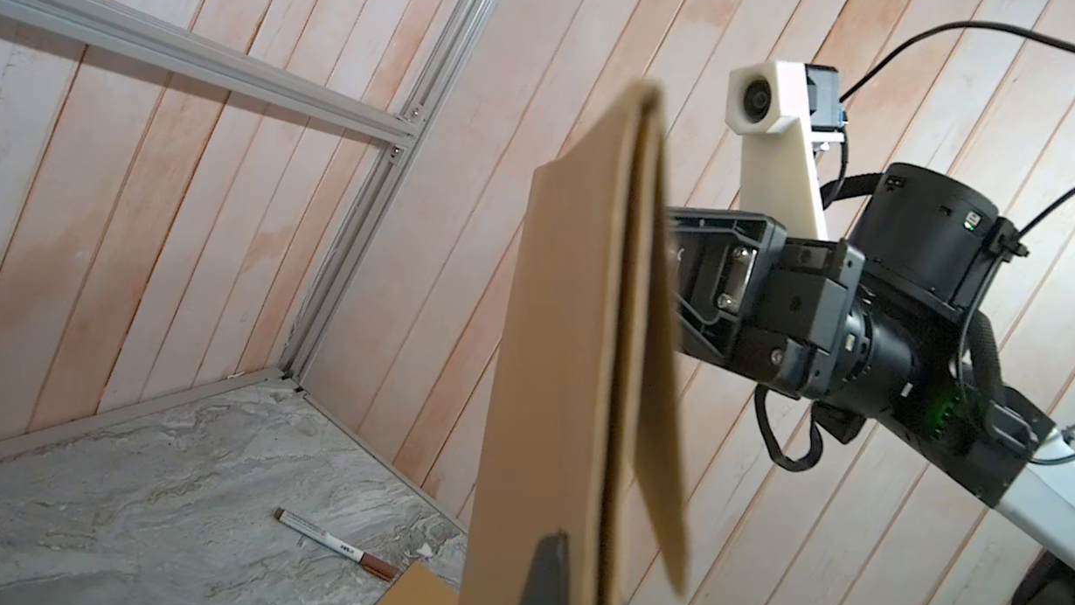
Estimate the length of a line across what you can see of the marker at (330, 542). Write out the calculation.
Actual size: about 14.1 cm
Edges: (273, 513), (396, 577)
Apparent size = sqrt((396 - 273)^2 + (577 - 513)^2) = 139 px
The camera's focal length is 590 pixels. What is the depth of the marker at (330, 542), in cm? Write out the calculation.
Depth = focal length * actual size / apparent size = 590 * 14.1 / 139 = 59.8 cm
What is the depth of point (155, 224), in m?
0.584
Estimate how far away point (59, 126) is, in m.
0.469
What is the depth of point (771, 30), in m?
0.773
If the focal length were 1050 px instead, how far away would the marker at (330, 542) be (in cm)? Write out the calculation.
Depth = focal length * actual size / apparent size = 1050 * 14.1 / 139 = 106.5 cm
